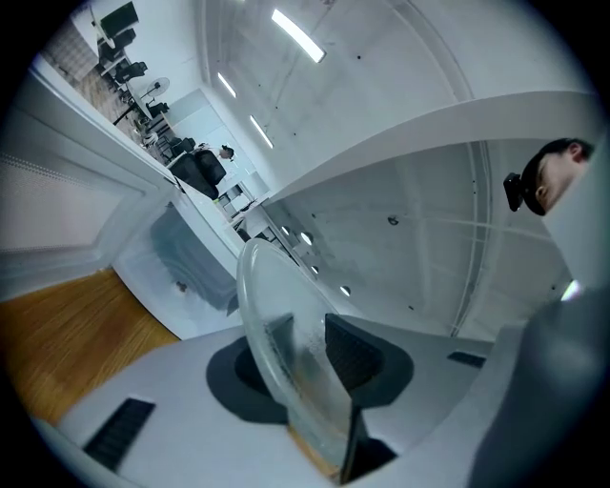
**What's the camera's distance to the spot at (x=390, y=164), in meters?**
1.68 m

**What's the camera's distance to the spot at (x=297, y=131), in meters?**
2.58 m

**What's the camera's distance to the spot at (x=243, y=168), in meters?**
3.85 m

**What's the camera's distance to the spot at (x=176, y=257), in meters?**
0.37 m

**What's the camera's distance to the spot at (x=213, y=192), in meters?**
1.10 m

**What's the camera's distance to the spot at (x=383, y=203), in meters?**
2.16 m

